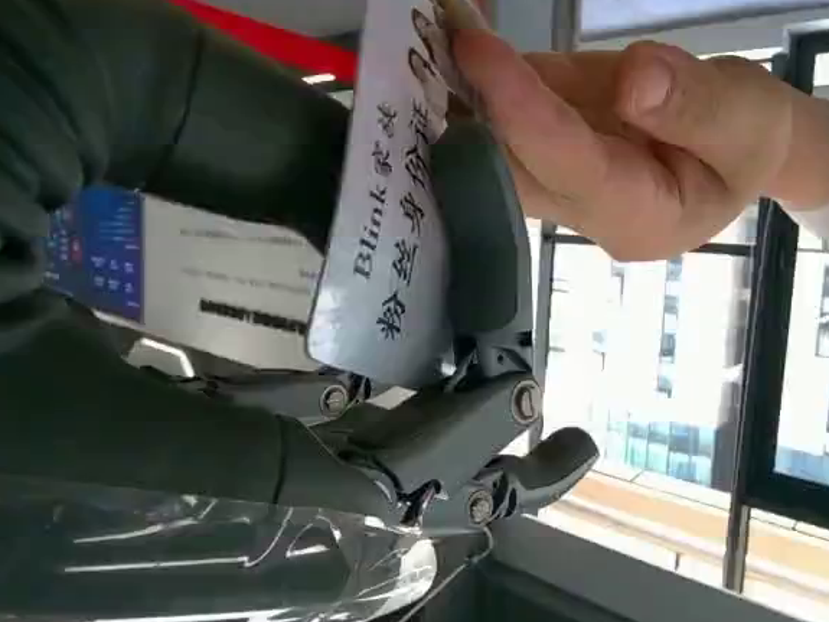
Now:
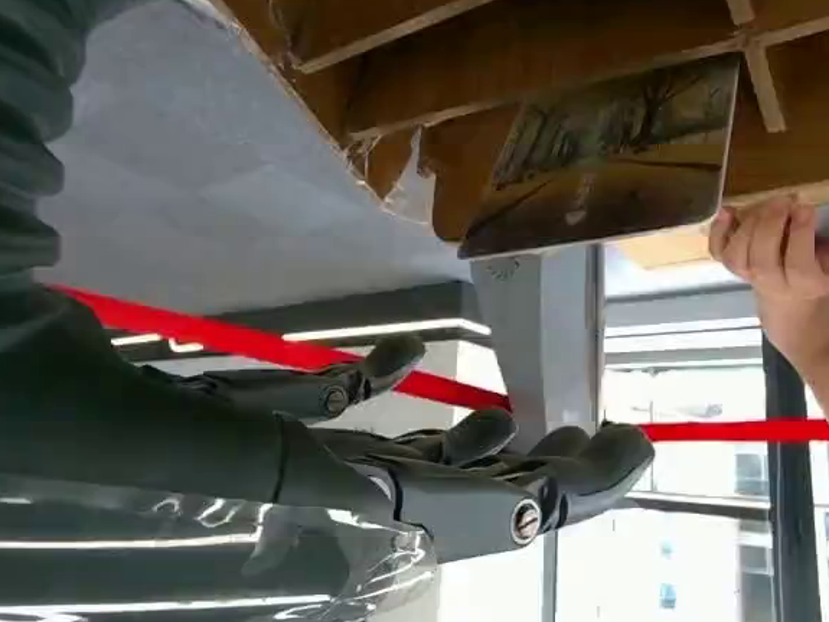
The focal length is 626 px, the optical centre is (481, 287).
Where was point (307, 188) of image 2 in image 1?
out of view
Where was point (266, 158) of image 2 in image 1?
out of view
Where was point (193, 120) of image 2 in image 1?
out of view
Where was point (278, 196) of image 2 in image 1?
out of view
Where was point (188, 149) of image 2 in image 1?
out of view
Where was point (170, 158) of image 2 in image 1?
out of view
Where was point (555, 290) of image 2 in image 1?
out of view
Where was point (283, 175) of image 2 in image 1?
out of view
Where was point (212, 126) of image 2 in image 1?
out of view
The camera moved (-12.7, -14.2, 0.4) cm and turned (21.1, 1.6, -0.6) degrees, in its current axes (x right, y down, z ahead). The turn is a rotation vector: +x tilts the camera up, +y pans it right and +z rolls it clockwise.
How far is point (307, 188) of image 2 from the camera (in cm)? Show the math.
Match in image 1: out of view, so can't triangulate
Depth ≈ 247.5 cm
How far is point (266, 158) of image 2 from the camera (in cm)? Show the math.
Match in image 1: out of view, so can't triangulate
Depth ≈ 226.1 cm
